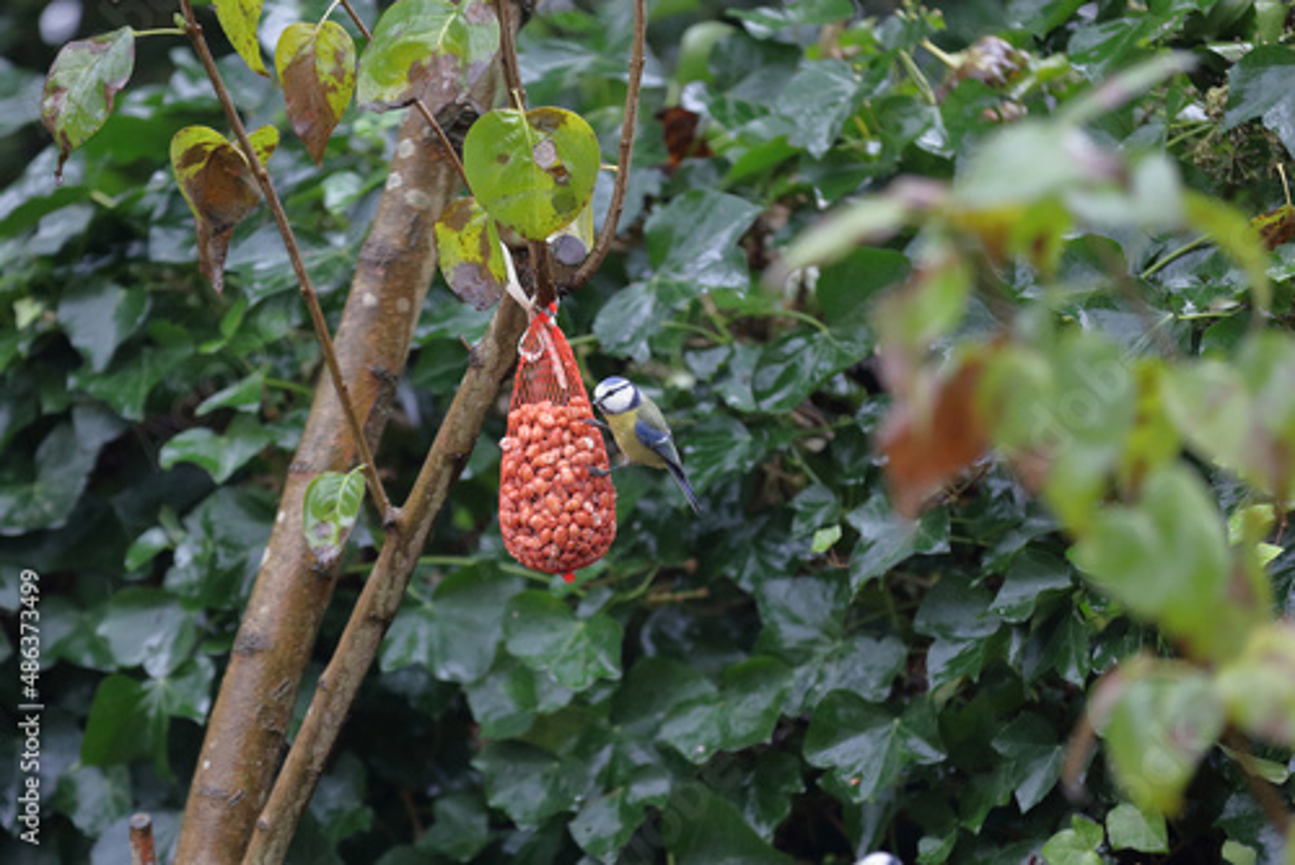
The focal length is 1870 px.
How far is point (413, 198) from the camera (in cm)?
151.9
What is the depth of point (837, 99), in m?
1.726
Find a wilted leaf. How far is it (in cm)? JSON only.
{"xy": [213, 192], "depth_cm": 126.7}
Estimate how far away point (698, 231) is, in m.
1.733
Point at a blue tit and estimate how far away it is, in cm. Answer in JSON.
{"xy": [641, 431], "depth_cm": 143.9}
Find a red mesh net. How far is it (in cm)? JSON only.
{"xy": [552, 462], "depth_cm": 138.7}
